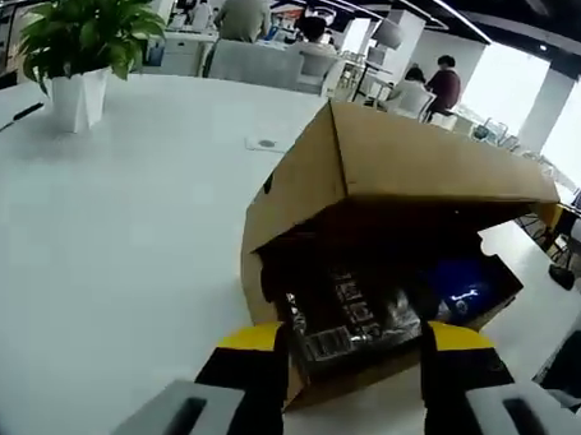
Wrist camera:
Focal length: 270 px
**Is the gap between the camera and the spot at column 222, row 24 smaller than 5.4 feet?**
No.

**Is the gap between the camera and the spot at column 502, row 105 smaller than 28 feet?**
Yes.

**Is the gap between the camera and the spot at column 450, row 83 smaller than 5 feet?**
No.

**Is the gap between the camera and the spot at column 142, row 185 smaller than 0.7 feet?**
No.

